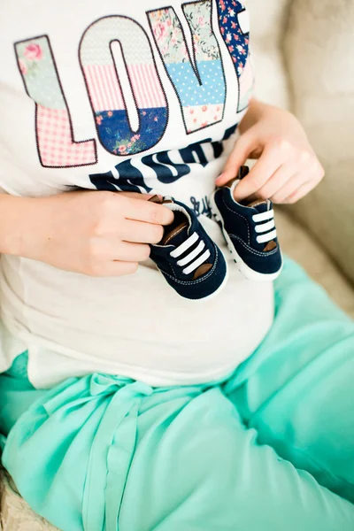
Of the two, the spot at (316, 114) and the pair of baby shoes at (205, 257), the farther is the spot at (316, 114).
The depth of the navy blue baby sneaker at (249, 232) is 60.7 centimeters.
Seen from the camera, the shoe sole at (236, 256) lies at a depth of 62.4 centimeters.
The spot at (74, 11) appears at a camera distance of 52.7 centimeters.
